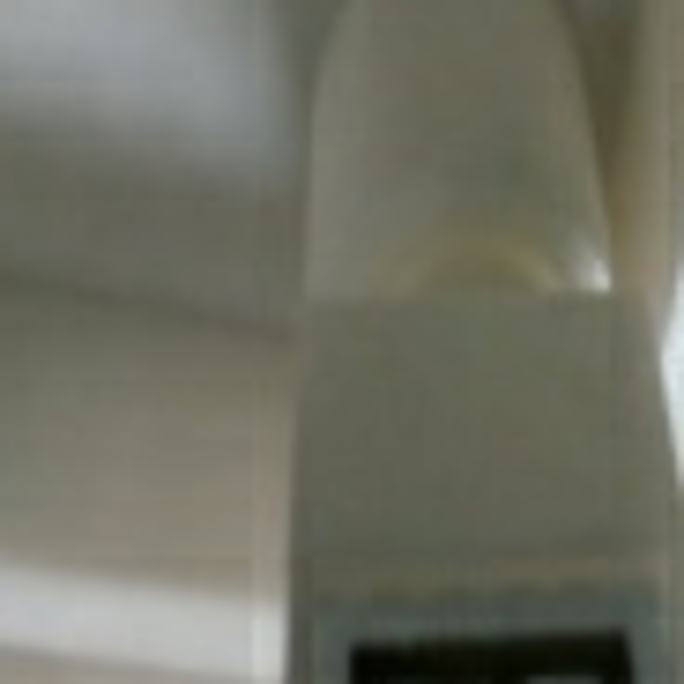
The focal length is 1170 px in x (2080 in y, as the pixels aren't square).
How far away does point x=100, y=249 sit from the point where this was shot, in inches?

around 5.5 in

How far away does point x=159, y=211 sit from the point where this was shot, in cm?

around 13.9 cm

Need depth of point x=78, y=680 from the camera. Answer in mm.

around 132 mm

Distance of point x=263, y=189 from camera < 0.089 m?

no

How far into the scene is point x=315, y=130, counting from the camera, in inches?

around 5.0 in

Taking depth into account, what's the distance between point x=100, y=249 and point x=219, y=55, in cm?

around 2.1 cm

